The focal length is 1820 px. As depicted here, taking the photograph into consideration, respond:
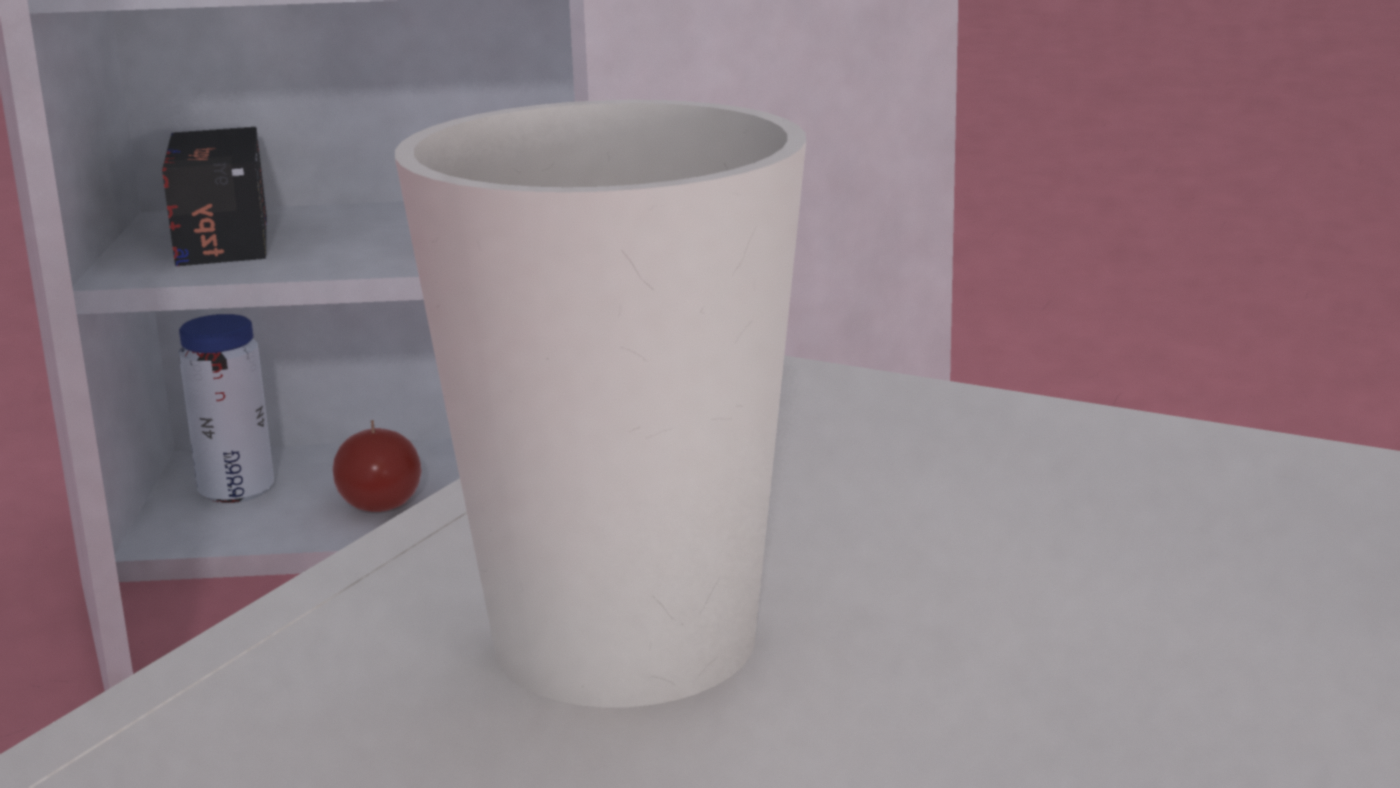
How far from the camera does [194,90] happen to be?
4.758 feet

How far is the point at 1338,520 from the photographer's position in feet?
1.21

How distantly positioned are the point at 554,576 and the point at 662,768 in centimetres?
3.6

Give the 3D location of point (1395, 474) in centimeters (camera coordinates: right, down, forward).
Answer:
(14.9, 1.7, 38.8)

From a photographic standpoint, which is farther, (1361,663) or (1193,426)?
(1193,426)

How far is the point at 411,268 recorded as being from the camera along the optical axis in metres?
1.31

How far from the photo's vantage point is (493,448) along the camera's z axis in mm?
291

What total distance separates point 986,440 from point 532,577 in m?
0.15

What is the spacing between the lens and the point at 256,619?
33.9 cm

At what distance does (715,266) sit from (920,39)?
38.30 inches

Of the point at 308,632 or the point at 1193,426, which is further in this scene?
the point at 1193,426

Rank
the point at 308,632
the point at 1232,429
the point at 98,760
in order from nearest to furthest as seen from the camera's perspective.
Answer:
the point at 98,760 < the point at 308,632 < the point at 1232,429

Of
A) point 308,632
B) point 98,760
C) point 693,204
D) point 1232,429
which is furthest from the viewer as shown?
point 1232,429

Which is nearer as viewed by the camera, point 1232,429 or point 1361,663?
point 1361,663

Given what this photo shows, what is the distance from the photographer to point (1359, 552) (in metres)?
0.35

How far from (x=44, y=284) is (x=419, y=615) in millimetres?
703

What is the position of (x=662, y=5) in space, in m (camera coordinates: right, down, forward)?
(-0.022, -0.228, 1.068)

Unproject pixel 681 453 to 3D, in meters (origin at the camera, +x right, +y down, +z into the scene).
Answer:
(-0.003, 0.009, 0.287)

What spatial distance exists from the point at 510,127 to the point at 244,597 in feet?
3.52

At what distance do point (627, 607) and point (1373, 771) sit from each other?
12.0 cm

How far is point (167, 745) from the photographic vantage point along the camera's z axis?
29.9cm

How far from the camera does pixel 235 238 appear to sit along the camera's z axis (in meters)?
1.33

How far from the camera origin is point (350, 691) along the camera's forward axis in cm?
31.4
